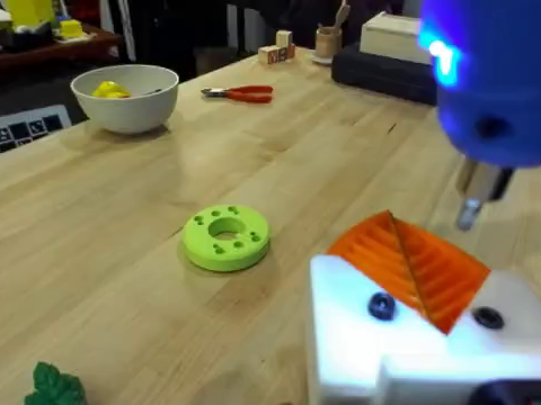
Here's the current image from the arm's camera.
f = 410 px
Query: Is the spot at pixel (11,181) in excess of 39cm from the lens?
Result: yes
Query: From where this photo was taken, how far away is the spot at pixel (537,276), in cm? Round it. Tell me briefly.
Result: The estimated depth of the spot at pixel (537,276) from the camera is 40cm.
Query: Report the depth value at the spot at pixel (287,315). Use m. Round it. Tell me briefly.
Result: Along the camera's viewing axis, the spot at pixel (287,315) is 0.36m out.
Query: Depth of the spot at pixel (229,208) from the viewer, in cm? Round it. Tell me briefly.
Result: The estimated depth of the spot at pixel (229,208) from the camera is 45cm.
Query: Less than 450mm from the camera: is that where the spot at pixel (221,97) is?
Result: no
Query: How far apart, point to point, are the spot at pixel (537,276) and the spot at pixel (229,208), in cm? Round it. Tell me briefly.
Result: As the crow flies, the spot at pixel (537,276) to the spot at pixel (229,208) is 32cm.
